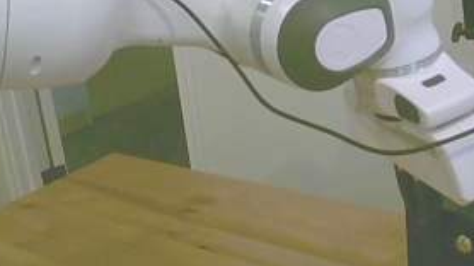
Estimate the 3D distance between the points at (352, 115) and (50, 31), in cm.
40.3
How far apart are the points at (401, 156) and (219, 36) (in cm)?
21.6
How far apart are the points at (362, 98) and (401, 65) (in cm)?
5.6
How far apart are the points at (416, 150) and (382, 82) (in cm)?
7.8
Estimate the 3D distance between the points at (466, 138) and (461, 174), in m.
0.031
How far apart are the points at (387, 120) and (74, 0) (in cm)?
33.6
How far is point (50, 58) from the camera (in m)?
0.444
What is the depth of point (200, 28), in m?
0.626
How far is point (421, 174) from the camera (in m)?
0.640
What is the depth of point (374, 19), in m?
0.550
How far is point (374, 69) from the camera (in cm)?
61.1
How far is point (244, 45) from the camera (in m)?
0.597
